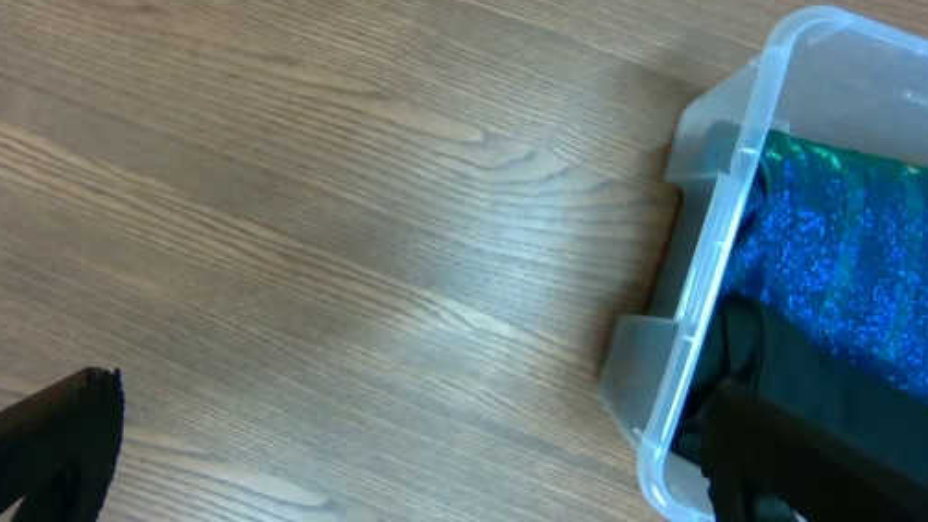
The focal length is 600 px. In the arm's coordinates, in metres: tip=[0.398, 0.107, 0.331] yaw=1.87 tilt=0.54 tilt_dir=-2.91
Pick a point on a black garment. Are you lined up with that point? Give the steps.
Black garment: at (761, 355)
Spot straight below the gripper: (390, 278)
Gap right in the image ≈ 0.210 m
Gap up in the image ≈ -0.036 m
Image right, in the arm's axes = (cos(yaw), sin(yaw)) = (cos(1.87), sin(1.87)) = (-0.295, 0.956)
Image up, in the arm's axes = (-sin(yaw), cos(yaw)) = (-0.956, -0.295)
Move = gap right × image right + gap up × image up = 0.210 × (-0.295, 0.956) + (-0.036) × (-0.956, -0.295) = (-0.028, 0.211) m
Goal = tip + move = (0.398, 0.107) + (-0.028, 0.211) = (0.370, 0.318) m
Distance to move = √((-0.028)² + 0.211²) = 0.213 m
Lined up (within 0.02 m)? 0.213 ≥ 0.02, so no
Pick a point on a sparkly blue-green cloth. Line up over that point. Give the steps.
Sparkly blue-green cloth: at (862, 253)
Spot straight below the gripper: (390, 278)
Gap right in the image ≈ 0.299 m
Gap up in the image ≈ 0.021 m
Image right, in the arm's axes = (cos(yaw), sin(yaw)) = (cos(1.87), sin(1.87)) = (-0.295, 0.956)
Image up, in the arm's axes = (-sin(yaw), cos(yaw)) = (-0.956, -0.295)
Move = gap right × image right + gap up × image up = 0.299 × (-0.295, 0.956) + 0.021 × (-0.956, -0.295) = (-0.108, 0.280) m
Goal = tip + move = (0.398, 0.107) + (-0.108, 0.280) = (0.290, 0.387) m
Distance to move = √((-0.108)² + 0.280²) = 0.300 m
Lined up before the move (within 0.02 m)? 0.300 ≥ 0.02, so no
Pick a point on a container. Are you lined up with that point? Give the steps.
Container: at (851, 85)
Spot straight below the gripper: (390, 278)
Gap right in the image ≈ 0.275 m
Gap up in the image ≈ 0.121 m
Image right, in the arm's axes = (cos(yaw), sin(yaw)) = (cos(1.87), sin(1.87)) = (-0.295, 0.956)
Image up, in the arm's axes = (-sin(yaw), cos(yaw)) = (-0.956, -0.295)
Move = gap right × image right + gap up × image up = 0.275 × (-0.295, 0.956) + 0.121 × (-0.956, -0.295) = (-0.197, 0.227) m
Goal = tip + move = (0.398, 0.107) + (-0.197, 0.227) = (0.201, 0.334) m
Distance to move = √((-0.197)² + 0.227²) = 0.301 m
Lined up (within 0.02 m)? 0.301 ≥ 0.02, so no
